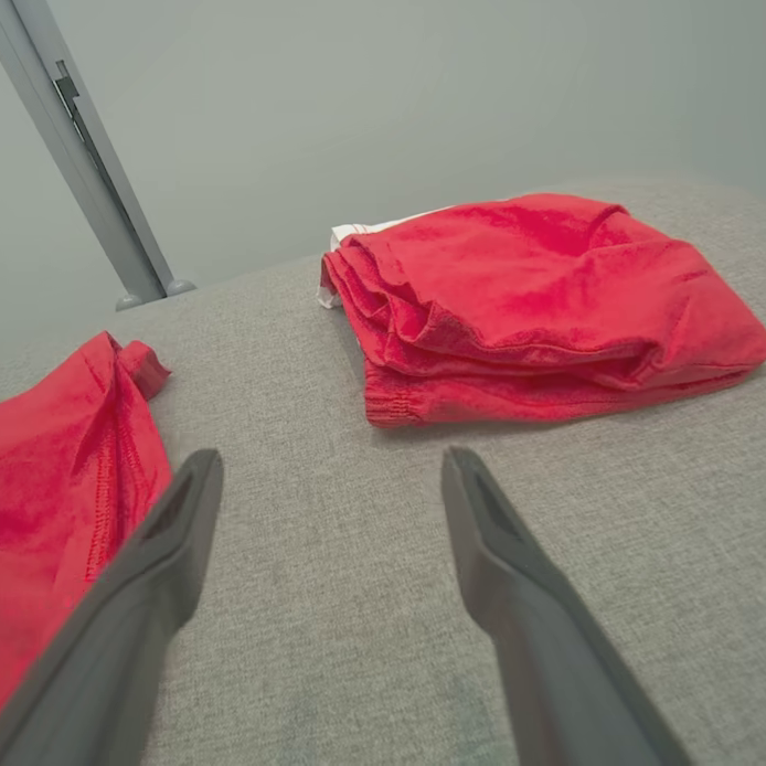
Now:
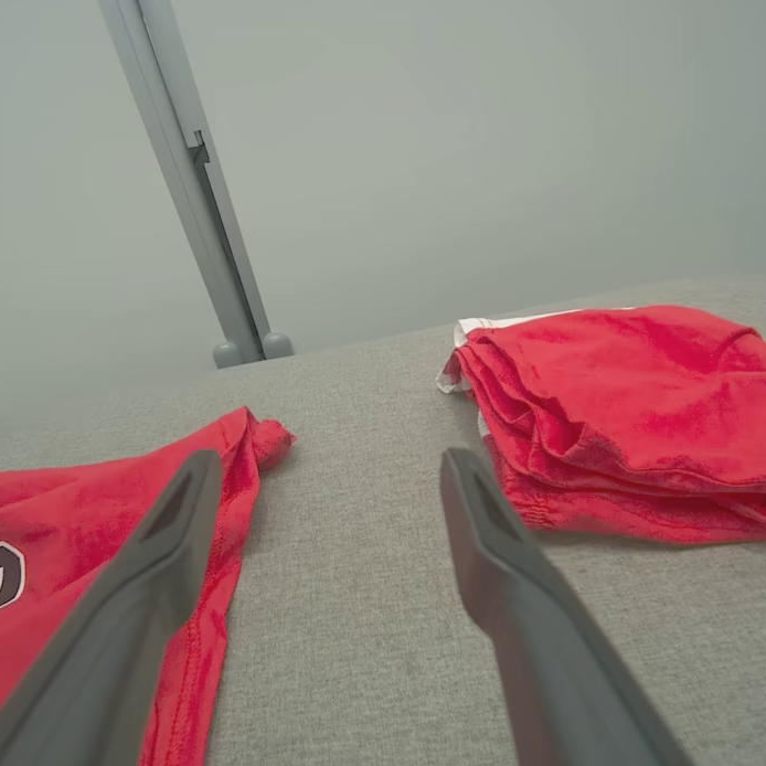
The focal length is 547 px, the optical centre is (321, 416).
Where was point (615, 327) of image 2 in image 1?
[487, 219]
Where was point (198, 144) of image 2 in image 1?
[62, 76]
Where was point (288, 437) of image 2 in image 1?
[159, 366]
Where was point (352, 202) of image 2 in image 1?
[241, 130]
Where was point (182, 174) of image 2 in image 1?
[49, 109]
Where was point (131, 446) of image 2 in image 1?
[1, 400]
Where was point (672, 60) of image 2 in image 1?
out of view
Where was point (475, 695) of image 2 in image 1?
[340, 596]
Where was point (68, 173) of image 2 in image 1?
out of view
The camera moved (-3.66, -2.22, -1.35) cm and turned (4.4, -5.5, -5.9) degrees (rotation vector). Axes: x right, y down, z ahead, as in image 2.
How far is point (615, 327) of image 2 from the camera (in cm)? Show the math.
Same point in image 1: (487, 219)
Lens distortion: small
With the camera's turn undone = (487, 219) rotated by (-4.4, 5.5, 5.9) degrees = (559, 280)
Disparity in x = 559 - 615 = -56 px
Pixels from centre = 559 - 321 = 238 px
Depth = (focal length · move right - pixels from centre · move ahead) / disparity = (547 · (-3.66) - 238 · (-1.35)) / (-56) = (-2002.02 - (-321.3)) / (-56) = -1680.72 / (-56) = 30.0 cm
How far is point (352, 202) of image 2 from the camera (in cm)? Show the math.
Same point in image 1: (241, 130)
Lens distortion: small
With the camera's turn undone = (241, 130) rotated by (-4.4, 5.5, 5.9) degrees = (322, 179)
Disparity in x = 322 - 352 = -30 px
Pixels from centre = 322 - 321 = 1 px
Depth = (focal length · move right - pixels from centre · move ahead) / disparity = (547 · (-3.66) - 1 · (-1.35)) / (-30) = (-2002.02 - (-1.35)) / (-30) = -2000.67 / (-30) = 66.7 cm
